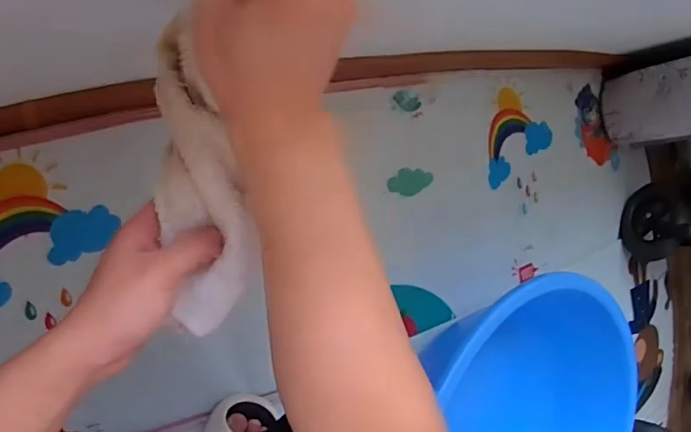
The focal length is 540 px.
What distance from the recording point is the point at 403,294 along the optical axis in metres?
0.839

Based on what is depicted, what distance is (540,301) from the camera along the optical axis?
729 mm

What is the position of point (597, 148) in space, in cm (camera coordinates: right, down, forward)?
(58.8, -15.9, 113.0)

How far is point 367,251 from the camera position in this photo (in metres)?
0.288

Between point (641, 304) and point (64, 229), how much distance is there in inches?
51.09

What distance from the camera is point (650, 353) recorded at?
1.213 meters

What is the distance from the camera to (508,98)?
994mm

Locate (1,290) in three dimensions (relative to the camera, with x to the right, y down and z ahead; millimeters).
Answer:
(-399, 85, 526)

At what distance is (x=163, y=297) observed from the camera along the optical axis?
0.278 metres

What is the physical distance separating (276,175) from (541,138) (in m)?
0.897

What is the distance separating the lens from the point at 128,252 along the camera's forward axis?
28.2cm

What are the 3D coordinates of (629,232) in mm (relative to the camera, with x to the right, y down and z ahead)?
(683, 27, 1143)

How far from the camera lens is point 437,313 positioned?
0.863 meters

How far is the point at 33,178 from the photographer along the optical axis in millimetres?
557
